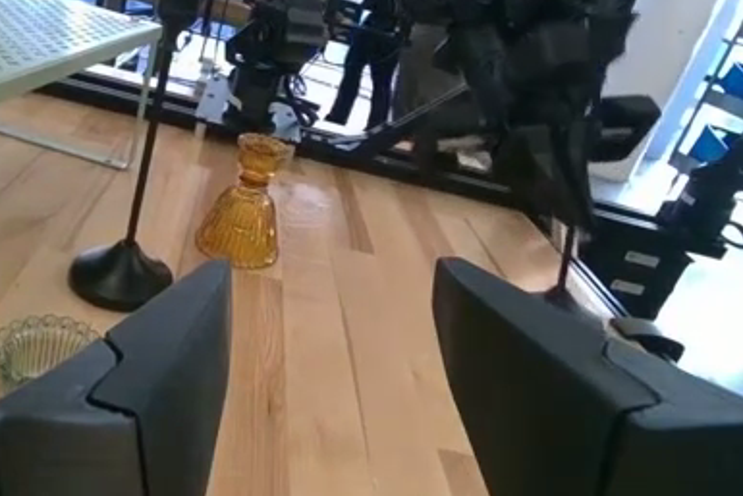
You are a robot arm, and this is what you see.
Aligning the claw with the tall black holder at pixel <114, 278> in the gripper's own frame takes 4.8 inches to the left and 5.9 inches down.
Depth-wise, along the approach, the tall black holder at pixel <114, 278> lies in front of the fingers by 10.9 inches.
